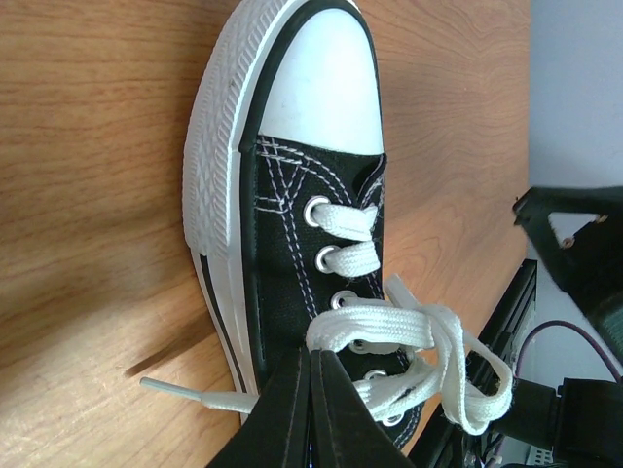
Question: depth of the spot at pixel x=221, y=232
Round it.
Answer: It's 4 inches away.

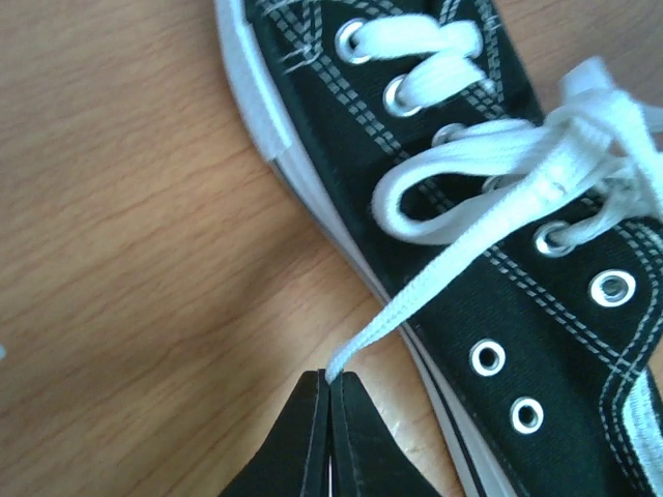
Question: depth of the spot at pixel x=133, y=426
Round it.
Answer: It's 4 inches away.

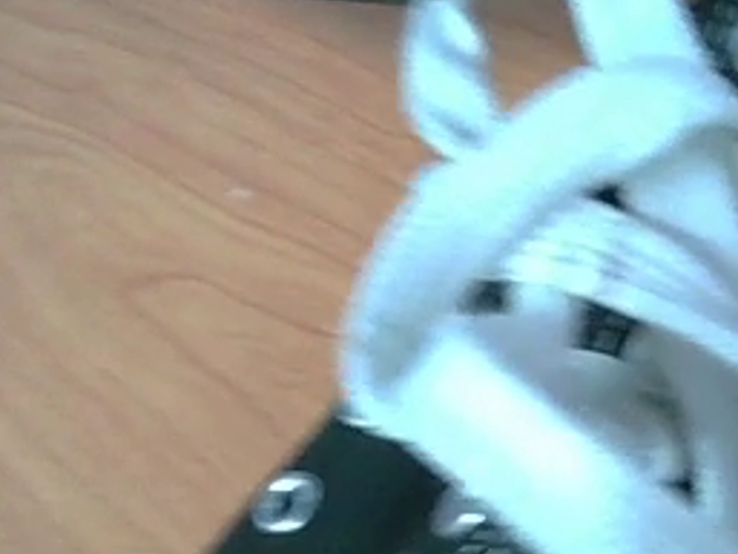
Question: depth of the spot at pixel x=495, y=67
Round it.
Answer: It's 9 inches away.

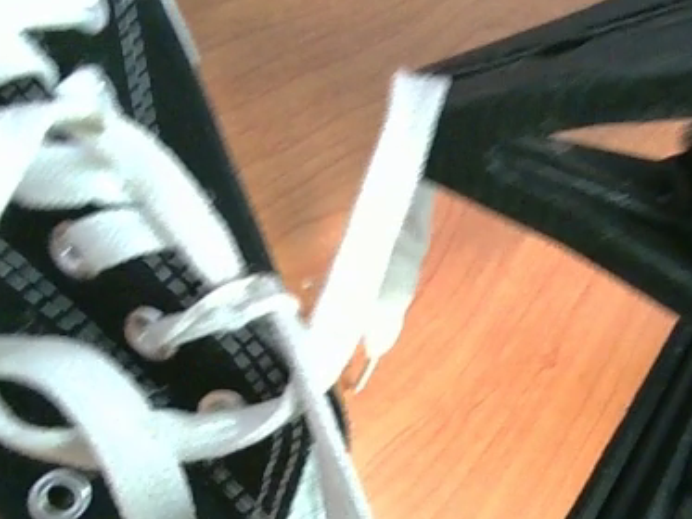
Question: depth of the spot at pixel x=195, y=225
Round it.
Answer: It's 5 inches away.

